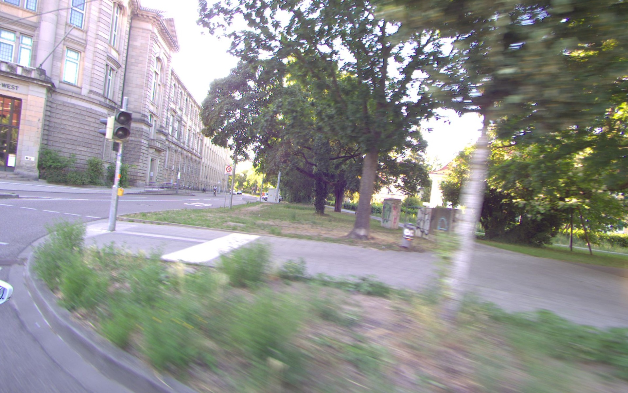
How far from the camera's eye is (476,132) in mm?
3859

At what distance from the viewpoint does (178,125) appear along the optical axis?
165ft

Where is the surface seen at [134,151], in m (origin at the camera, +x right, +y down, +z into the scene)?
(-18.68, -5.35, 33.28)

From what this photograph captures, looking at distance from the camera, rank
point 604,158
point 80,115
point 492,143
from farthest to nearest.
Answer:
point 80,115
point 604,158
point 492,143

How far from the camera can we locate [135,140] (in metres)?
33.3

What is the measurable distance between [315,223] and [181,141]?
43.6 metres

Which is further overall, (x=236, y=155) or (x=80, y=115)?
(x=80, y=115)

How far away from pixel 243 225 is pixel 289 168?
485cm

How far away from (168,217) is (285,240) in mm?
5323

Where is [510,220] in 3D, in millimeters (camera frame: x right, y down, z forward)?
(12311, 928, 20332)

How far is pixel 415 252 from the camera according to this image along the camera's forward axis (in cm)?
1028

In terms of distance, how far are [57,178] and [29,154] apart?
2.24 m

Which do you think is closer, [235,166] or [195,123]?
[235,166]

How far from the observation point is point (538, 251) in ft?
53.2

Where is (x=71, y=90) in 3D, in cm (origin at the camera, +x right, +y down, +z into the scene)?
(-1948, -879, 2573)

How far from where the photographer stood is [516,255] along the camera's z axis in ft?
40.7

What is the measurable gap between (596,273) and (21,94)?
110 ft

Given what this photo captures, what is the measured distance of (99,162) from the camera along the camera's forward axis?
87.6 ft

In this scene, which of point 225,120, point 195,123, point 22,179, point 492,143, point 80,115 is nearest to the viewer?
point 492,143

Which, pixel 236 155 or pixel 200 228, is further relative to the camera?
pixel 236 155

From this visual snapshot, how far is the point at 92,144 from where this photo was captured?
27.1 meters

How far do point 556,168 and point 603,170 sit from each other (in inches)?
103

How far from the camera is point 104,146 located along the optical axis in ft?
94.3
